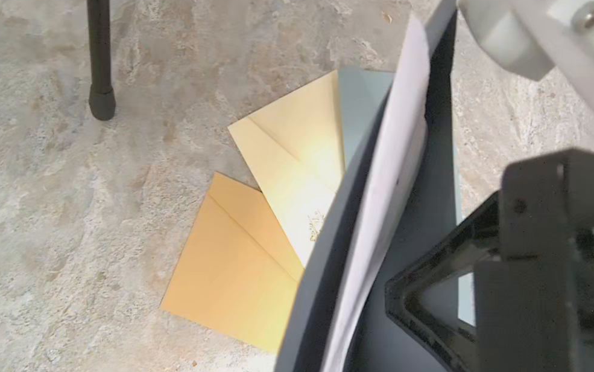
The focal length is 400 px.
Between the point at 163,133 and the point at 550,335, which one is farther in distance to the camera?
the point at 163,133

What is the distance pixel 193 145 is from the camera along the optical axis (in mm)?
328

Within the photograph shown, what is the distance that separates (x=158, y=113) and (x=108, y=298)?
137 millimetres

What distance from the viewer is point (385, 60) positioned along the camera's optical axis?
0.369 m

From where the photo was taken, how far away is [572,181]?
75 millimetres

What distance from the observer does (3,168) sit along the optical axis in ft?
0.993

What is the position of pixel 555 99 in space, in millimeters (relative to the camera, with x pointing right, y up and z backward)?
(250, 76, -393)

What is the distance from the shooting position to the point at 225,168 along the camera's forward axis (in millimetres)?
329

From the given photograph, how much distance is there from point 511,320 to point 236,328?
260 mm

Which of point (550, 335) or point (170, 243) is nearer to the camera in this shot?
point (550, 335)

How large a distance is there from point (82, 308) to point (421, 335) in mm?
256

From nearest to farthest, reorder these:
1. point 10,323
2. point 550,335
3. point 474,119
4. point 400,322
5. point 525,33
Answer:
point 550,335
point 525,33
point 400,322
point 10,323
point 474,119

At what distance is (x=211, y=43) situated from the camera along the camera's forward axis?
0.345 m

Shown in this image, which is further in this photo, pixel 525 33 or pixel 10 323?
pixel 10 323

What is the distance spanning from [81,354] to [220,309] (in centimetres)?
10.1

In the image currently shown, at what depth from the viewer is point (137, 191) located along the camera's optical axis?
31.5 cm

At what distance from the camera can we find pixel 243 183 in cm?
32.8

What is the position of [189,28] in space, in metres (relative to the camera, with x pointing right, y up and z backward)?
(-0.087, 0.117, -0.344)

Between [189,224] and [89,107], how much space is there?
112 millimetres

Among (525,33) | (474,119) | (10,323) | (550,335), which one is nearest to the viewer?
(550,335)

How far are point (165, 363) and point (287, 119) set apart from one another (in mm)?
203

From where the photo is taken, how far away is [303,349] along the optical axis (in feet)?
0.303

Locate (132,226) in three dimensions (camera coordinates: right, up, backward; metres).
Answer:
(-0.124, -0.030, -0.310)
